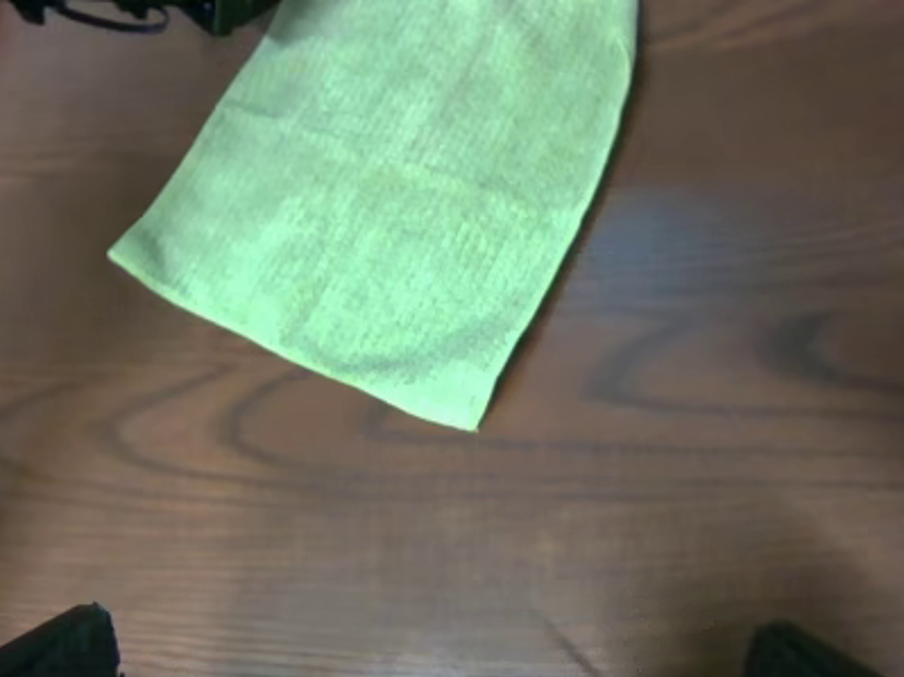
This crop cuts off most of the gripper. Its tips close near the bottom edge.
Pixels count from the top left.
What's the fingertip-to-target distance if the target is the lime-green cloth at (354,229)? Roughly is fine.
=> 0.42m
